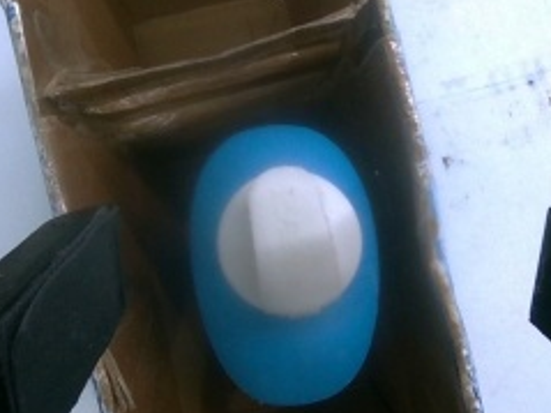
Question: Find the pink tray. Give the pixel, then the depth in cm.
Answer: There isn't a pink tray in this view.

